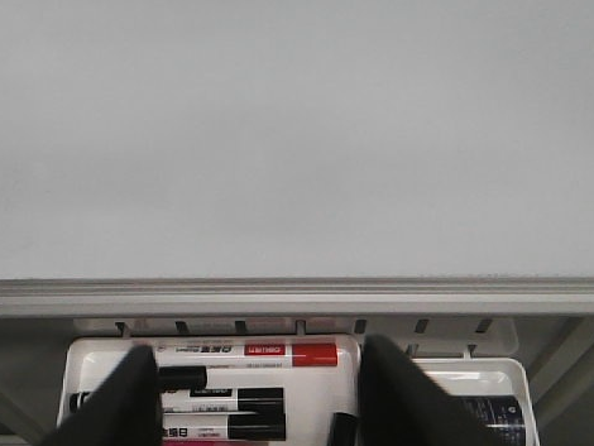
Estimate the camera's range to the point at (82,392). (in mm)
Roughly 415 millimeters from the viewpoint.
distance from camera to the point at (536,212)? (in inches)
It's roughly 11.0 inches from the lens.
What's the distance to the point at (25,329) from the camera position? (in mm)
About 414 millimeters.
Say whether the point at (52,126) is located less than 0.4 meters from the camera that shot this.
yes
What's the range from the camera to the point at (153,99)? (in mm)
The camera is 253 millimeters from the point at (153,99).
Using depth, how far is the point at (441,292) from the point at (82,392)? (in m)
Roughly 0.258 meters in a straight line.
